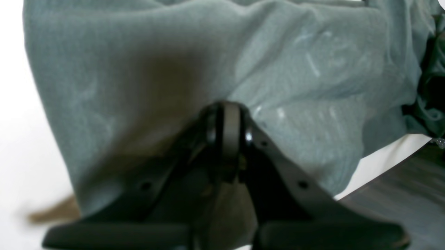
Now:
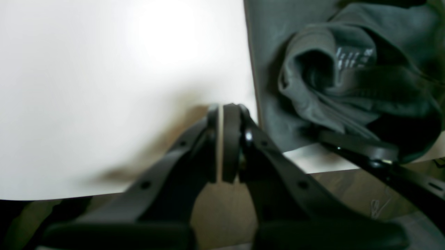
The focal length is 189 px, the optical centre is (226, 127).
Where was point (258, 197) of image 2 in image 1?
on the gripper
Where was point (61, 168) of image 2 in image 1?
out of view
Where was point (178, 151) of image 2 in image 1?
on the gripper
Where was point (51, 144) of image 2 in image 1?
out of view
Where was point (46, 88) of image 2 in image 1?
out of view
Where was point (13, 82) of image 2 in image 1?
out of view
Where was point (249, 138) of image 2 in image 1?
on the gripper
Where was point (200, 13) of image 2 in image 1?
out of view
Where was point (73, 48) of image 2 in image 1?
out of view
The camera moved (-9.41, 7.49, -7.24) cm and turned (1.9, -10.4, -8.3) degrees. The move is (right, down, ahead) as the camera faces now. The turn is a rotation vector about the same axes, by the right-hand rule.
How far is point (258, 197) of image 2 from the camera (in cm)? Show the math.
In image 1: it moves with the camera, so can't triangulate
Depth by eye: about 8.9 cm
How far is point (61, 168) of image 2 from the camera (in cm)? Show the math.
In image 1: out of view, so can't triangulate
Depth by eye: about 16.6 cm
